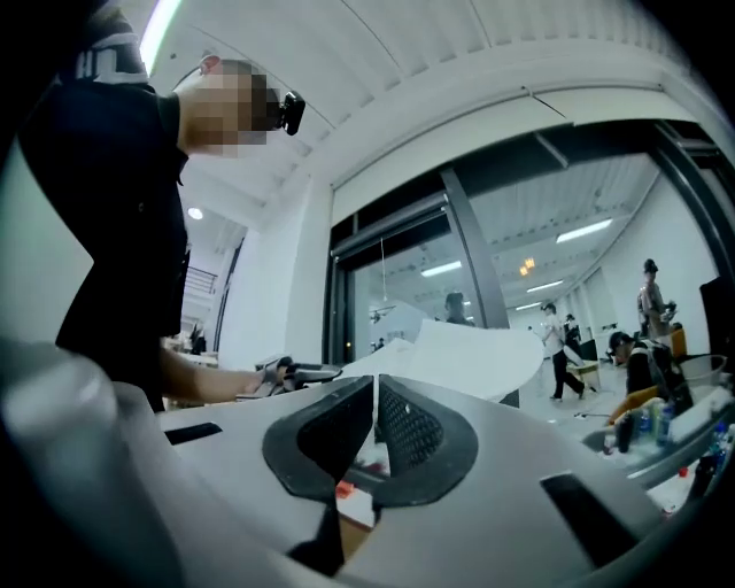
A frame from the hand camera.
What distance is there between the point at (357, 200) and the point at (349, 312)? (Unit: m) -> Approximately 0.800 m.
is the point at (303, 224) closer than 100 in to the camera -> Yes
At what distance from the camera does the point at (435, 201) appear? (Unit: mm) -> Depth: 805 mm.
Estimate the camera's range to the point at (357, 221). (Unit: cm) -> It's about 116.4 cm away.
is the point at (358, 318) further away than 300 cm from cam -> No
